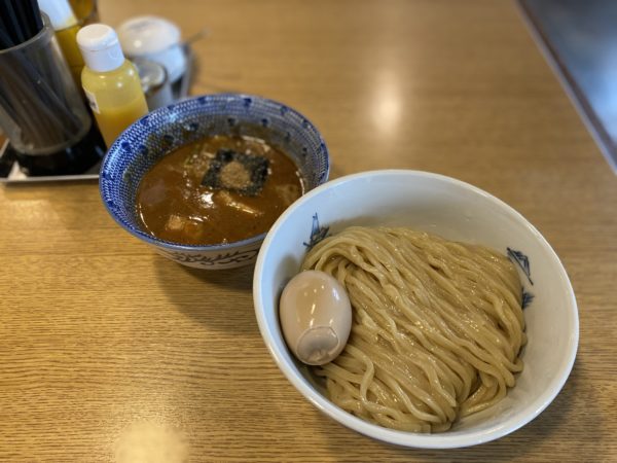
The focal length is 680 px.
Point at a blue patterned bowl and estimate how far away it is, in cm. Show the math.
Location: (193, 129)
Edges: (101, 197), (313, 127)
Apparent size = sqrt((313 - 101)**2 + (197 - 127)**2) = 223 px
Physical size ~ 17.2 cm
Distance from the camera = focal length * physical size / apparent size = 680 * 17.2 / 223 = 52.4 cm
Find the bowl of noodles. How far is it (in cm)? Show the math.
Location: (423, 309)
Edges: (278, 222), (561, 386)
Apparent size = sqrt((561 - 278)**2 + (386 - 222)**2) = 327 px
Physical size ~ 21.0 cm
Distance from the camera = focal length * physical size / apparent size = 680 * 21.0 / 327 = 43.7 cm
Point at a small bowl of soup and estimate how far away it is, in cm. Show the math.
Location: (211, 176)
Edges: (106, 205), (324, 145)
Apparent size = sqrt((324 - 106)**2 + (205 - 145)**2) = 226 px
Physical size ~ 17.3 cm
Distance from the camera = focal length * physical size / apparent size = 680 * 17.3 / 226 = 52.1 cm
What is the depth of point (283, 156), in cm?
54.4
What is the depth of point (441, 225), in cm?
48.6
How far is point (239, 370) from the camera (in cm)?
45.8
